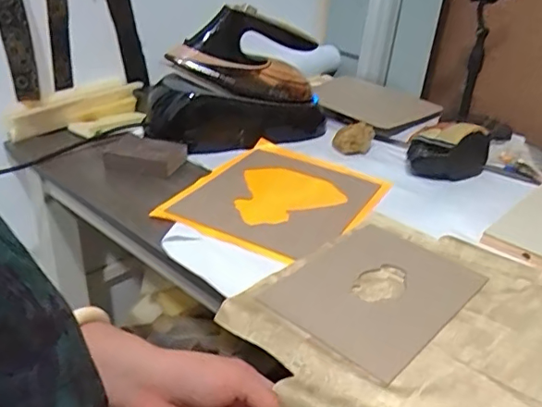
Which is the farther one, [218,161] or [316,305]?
[218,161]

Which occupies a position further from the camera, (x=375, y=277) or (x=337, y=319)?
(x=375, y=277)

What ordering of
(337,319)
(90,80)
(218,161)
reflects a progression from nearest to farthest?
1. (337,319)
2. (218,161)
3. (90,80)

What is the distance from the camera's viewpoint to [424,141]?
0.733m

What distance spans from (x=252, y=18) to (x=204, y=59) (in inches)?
3.60

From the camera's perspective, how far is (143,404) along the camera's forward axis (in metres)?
0.389

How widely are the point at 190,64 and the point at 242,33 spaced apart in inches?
3.46

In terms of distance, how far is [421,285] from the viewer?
0.542 metres

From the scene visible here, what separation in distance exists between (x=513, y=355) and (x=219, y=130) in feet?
1.655

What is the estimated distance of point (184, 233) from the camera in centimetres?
59.7

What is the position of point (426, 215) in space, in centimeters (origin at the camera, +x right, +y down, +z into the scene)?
(20.3, 1.6, 68.9)

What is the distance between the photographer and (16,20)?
0.767 metres

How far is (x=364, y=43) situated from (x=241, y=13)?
335 millimetres

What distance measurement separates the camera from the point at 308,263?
563mm

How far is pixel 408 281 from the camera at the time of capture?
54.7 centimetres

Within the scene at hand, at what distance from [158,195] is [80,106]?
0.271 metres

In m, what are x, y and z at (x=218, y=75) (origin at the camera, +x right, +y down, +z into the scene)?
(-0.076, -0.187, 0.773)

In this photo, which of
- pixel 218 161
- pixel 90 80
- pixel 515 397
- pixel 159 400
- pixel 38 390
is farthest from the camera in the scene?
pixel 90 80

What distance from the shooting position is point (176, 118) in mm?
830

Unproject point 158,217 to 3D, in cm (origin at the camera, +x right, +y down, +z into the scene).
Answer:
(-13.4, 1.7, 62.9)

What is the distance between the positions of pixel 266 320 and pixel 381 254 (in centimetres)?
16.4

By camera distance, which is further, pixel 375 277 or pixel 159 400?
pixel 375 277

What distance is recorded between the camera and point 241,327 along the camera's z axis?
1.571ft
